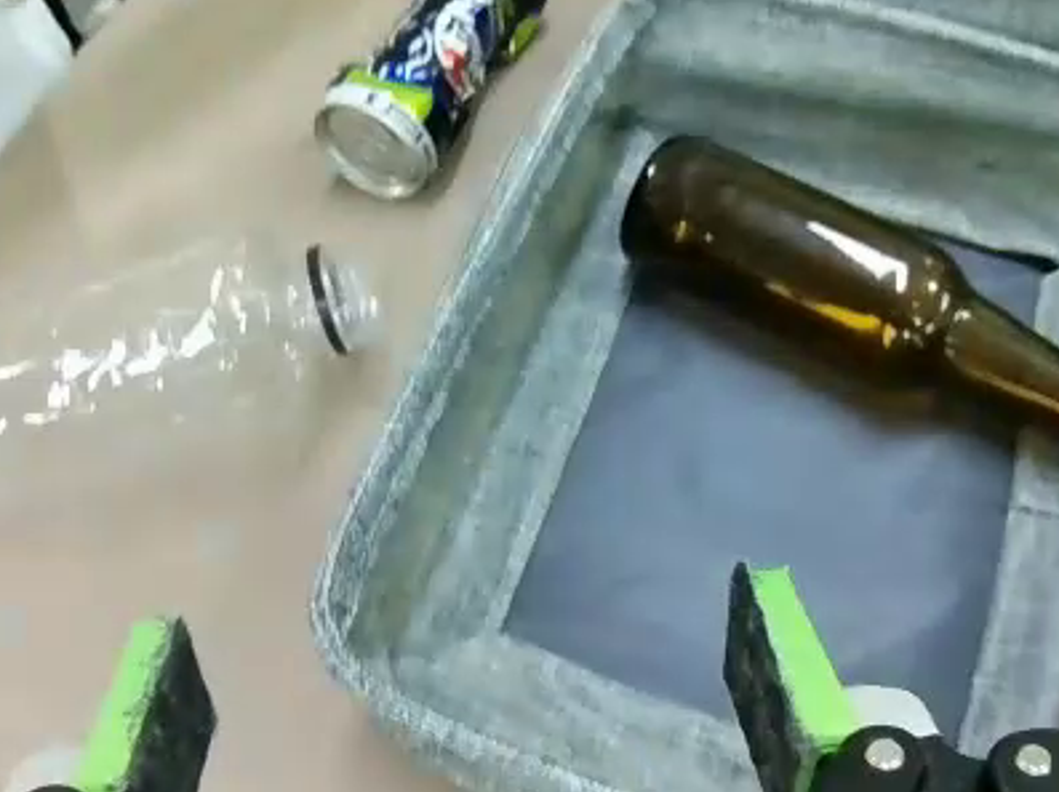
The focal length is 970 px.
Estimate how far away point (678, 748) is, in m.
0.27
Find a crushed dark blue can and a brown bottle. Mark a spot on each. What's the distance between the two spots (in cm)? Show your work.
Crushed dark blue can: pixel (436, 60), depth ≈ 39.9 cm
Brown bottle: pixel (865, 281), depth ≈ 30.1 cm
Gap across the image ≈ 17.5 cm
Depth gap = 39.9 − 30.1 = 9.8 cm
Total distance = √(gap across the image² + depth gap²) = √(17.5² + 9.8²) = 20.1 cm
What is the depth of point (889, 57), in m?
0.32
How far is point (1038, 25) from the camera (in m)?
0.31
